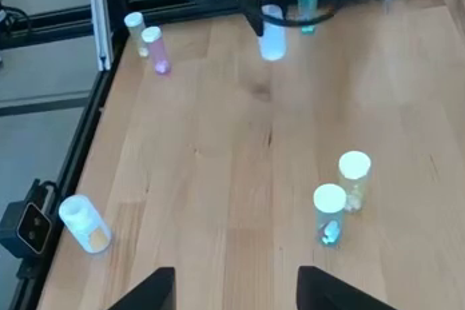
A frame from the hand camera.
**Question:** Which side of the small bottle at (88, 227), right or left in the camera view, faces away from the white cap at (356, 163)?
1. right
2. left
**Answer:** 2. left

**Question:** If the white cap at (356, 163) tows the small bottle at (88, 227) behind it, which way is the pair heading in the image, left or right?
1. left
2. right
**Answer:** 2. right

